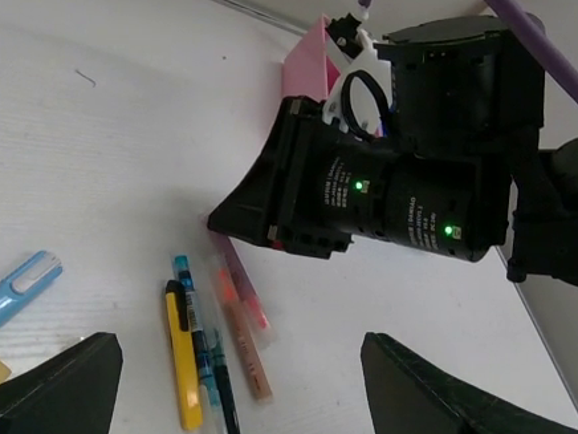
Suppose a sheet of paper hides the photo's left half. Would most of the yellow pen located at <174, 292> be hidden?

yes

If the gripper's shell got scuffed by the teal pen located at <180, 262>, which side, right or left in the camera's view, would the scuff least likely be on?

right

